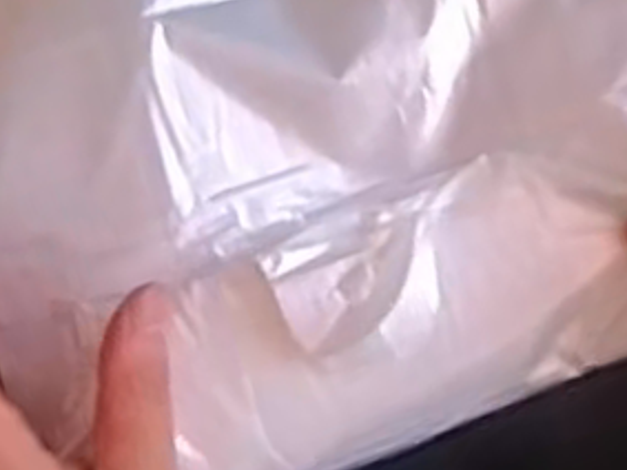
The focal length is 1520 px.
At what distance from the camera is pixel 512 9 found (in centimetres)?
44.2

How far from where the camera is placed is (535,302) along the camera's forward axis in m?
0.44

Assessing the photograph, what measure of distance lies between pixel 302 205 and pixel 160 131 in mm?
46

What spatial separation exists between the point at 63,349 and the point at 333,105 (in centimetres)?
10.5

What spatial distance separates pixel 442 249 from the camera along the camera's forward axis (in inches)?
17.15

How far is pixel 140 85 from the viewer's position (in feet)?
1.46

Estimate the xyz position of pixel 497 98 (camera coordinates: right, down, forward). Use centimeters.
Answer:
(5.4, -4.0, 44.2)

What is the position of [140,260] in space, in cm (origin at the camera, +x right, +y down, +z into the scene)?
(-4.9, 0.7, 44.7)

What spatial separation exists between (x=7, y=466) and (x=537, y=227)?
0.517ft

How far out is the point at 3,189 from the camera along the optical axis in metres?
0.45

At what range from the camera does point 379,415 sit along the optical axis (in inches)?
17.25

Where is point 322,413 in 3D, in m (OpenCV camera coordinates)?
(0.003, 0.050, 0.438)

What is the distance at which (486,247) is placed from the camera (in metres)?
0.44

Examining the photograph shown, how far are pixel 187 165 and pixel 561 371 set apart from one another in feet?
0.41

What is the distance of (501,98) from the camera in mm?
442

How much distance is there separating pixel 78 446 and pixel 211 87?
108mm

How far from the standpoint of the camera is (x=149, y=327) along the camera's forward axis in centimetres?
43.0

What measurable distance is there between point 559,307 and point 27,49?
17.3 centimetres
